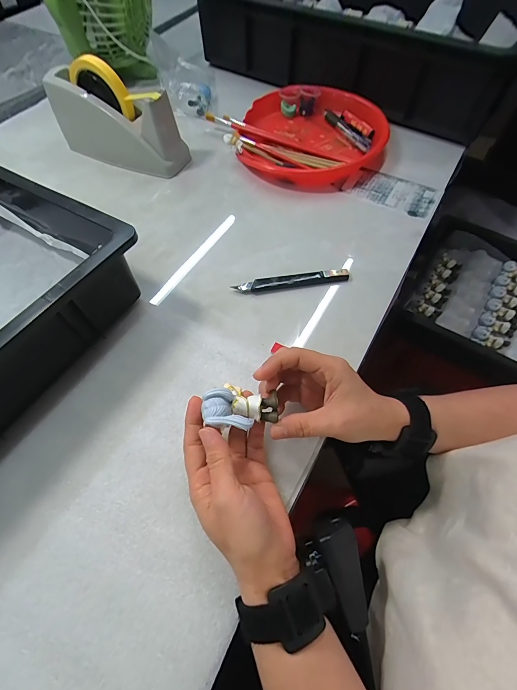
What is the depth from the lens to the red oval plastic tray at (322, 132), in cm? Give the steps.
Opposite edges: (237, 154), (383, 153)
True span across the line of sight ≈ 24.5 cm
Apparent span = sqrt((383 - 237)^2 + (154 - 153)^2) = 146 px
Focal length ≈ 320 px
Distance = focal length * true span / apparent span = 320 * 24.5 / 146 = 53.7 cm
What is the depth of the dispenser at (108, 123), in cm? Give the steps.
Opposite edges: (42, 82), (190, 158)
True span across the line of sight ≈ 25.9 cm
Apparent span = sqrt((190 - 42)^2 + (158 - 82)^2) = 166 px
Distance = focal length * true span / apparent span = 320 * 25.9 / 166 = 49.9 cm
